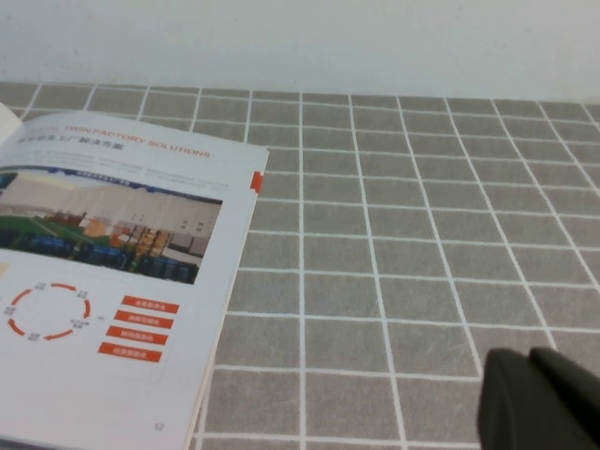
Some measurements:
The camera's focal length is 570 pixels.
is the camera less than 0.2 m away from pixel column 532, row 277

No.

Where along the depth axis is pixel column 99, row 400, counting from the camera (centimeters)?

Approx. 28.0 cm.

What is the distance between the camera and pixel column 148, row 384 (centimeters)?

Approx. 28.9 cm.

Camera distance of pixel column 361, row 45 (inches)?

Approx. 22.0 in.

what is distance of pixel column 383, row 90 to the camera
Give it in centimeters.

Approx. 59.2 cm.

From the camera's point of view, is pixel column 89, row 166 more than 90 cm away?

No.

